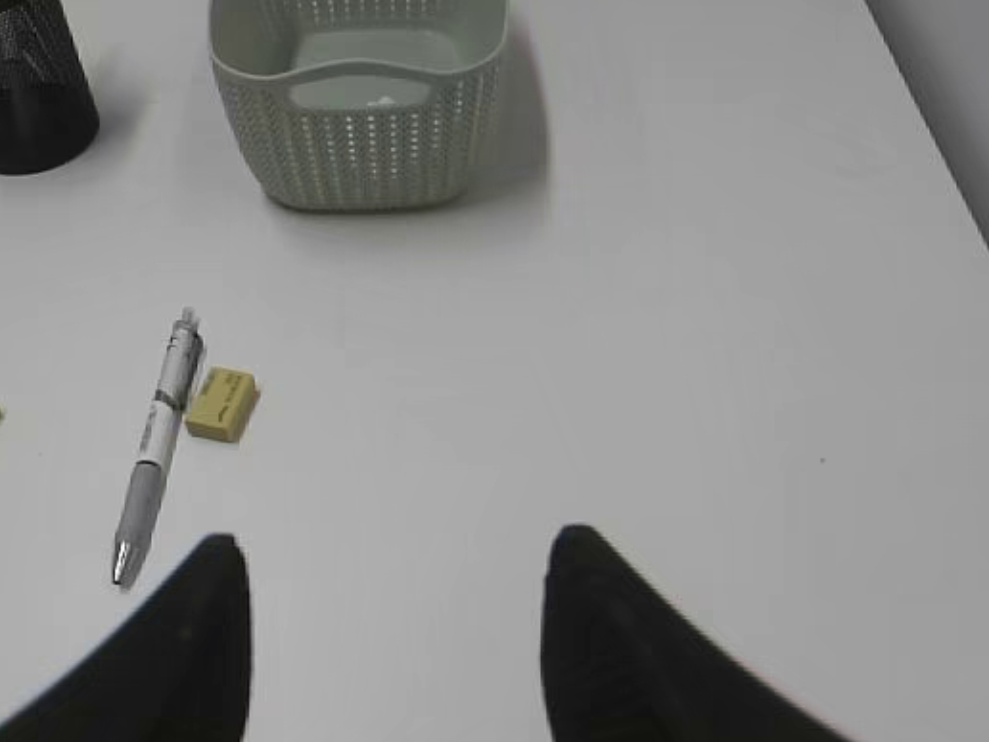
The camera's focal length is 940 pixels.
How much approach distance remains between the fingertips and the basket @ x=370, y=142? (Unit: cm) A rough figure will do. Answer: 36
